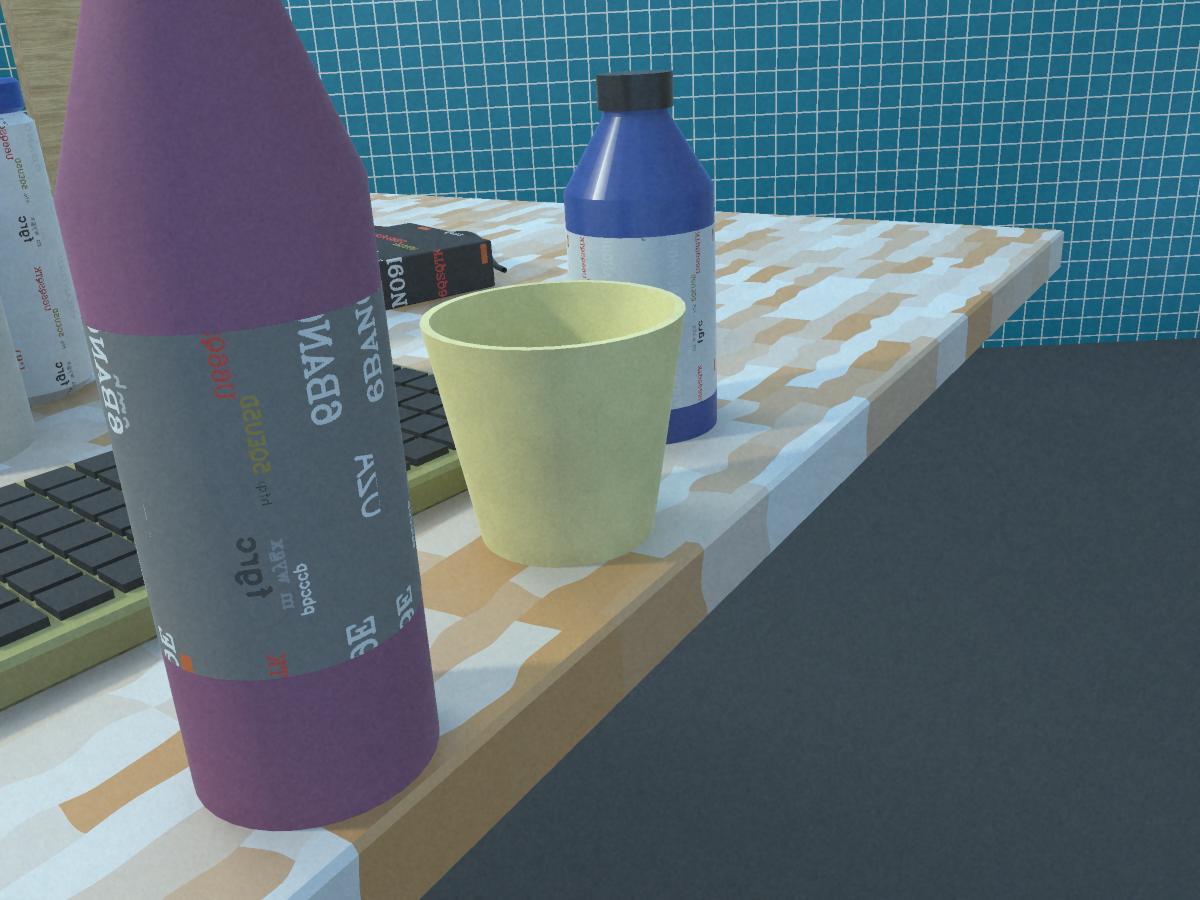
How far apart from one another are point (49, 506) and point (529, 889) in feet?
2.954

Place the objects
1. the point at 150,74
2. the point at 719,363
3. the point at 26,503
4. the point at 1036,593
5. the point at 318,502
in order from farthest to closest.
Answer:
the point at 1036,593
the point at 719,363
the point at 26,503
the point at 318,502
the point at 150,74

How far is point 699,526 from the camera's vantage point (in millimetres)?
371

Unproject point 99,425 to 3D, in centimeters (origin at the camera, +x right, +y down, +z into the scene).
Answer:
(-23.4, -1.1, 50.2)

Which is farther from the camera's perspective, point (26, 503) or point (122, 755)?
point (26, 503)

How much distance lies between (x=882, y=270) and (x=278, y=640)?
0.568m

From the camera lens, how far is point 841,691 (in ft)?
4.740

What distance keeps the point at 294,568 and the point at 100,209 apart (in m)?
0.077

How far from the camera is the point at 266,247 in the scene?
196 mm

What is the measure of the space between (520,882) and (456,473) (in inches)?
34.74

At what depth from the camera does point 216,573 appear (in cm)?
21.6

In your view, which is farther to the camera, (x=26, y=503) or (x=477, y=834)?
(x=26, y=503)

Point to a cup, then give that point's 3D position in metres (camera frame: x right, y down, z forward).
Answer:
[559,412], at (-0.012, -0.011, 0.318)

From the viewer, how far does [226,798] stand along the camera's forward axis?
9.48 inches

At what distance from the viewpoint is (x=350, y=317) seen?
0.213m

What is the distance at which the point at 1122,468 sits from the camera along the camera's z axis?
2.064 m

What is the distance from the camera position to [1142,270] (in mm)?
2729

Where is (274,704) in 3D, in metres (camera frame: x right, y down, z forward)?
(-0.069, 0.054, 0.228)
